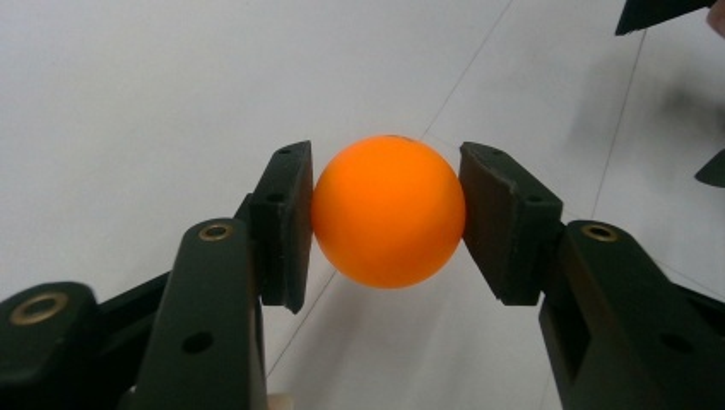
(1) Along the viewing direction, how far away is the surface at (84, 181)?
Solution: around 15.0 centimeters
(2) Tell me the distance from the camera to the orange ball at (389, 209).
Solution: around 8.0 centimeters
(3) What is the distance between the camera and the surface at (310, 221)?
Solution: around 10.4 centimeters
(4) Has the surface at (587, 236) got more than 10 centimeters of space between it and the camera? Write 1 for yes and 0 for no.
Solution: 0
(5) what depth is the surface at (272, 175) at
Solution: around 9.2 centimeters
(6) Less than 10 centimeters from the camera: is that where the surface at (553, 122) is? Write 1 for yes and 0 for no.
Solution: 0
(7) In this picture, how far from the camera is the surface at (580, 149)?
Solution: around 20.4 centimeters
